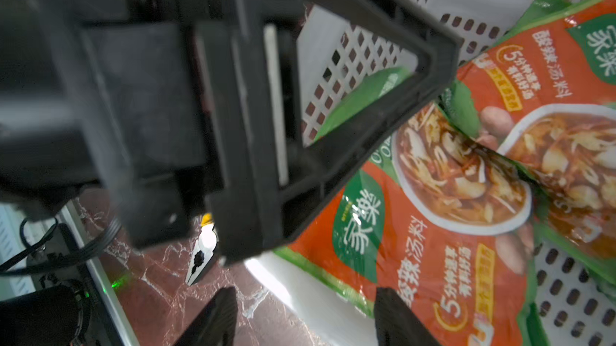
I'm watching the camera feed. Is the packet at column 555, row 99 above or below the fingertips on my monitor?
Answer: above
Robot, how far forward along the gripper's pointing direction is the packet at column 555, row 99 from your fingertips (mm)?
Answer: 81 millimeters
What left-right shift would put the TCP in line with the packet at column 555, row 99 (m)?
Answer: right 0.144 meters
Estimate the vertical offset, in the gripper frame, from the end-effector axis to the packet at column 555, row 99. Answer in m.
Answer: up 0.053 meters
